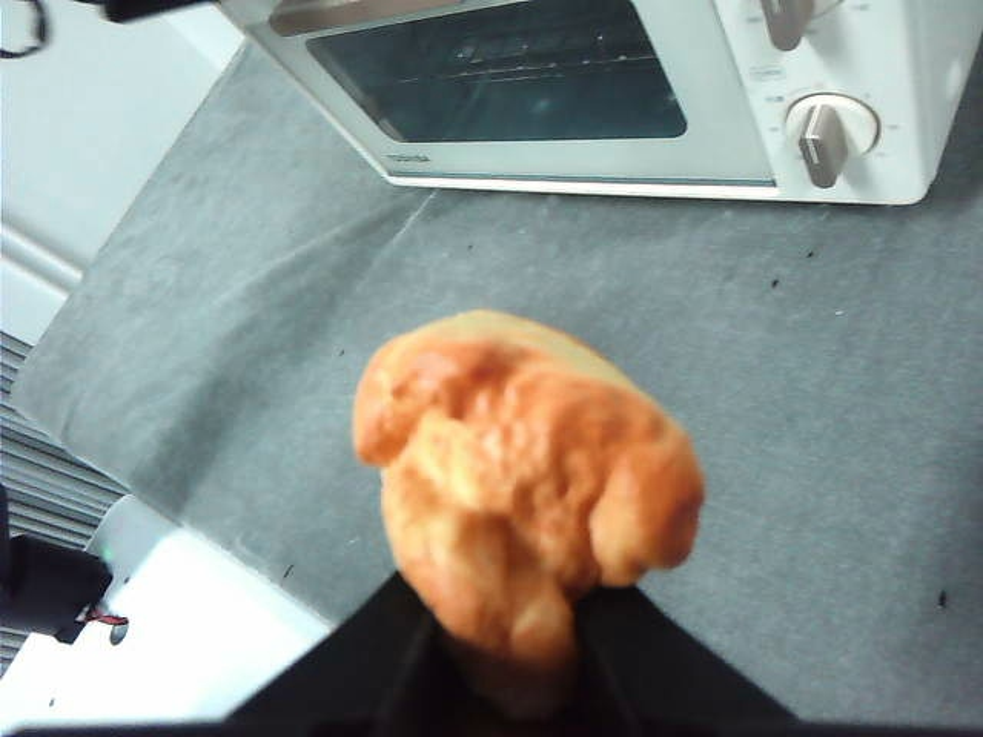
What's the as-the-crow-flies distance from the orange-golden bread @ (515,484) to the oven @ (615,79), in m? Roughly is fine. It's about 0.30 metres.
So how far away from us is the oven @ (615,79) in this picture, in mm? Somewhere near 336 millimetres.
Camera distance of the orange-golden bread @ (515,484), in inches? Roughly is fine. The depth is 3 inches.
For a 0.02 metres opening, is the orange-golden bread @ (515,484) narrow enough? No.
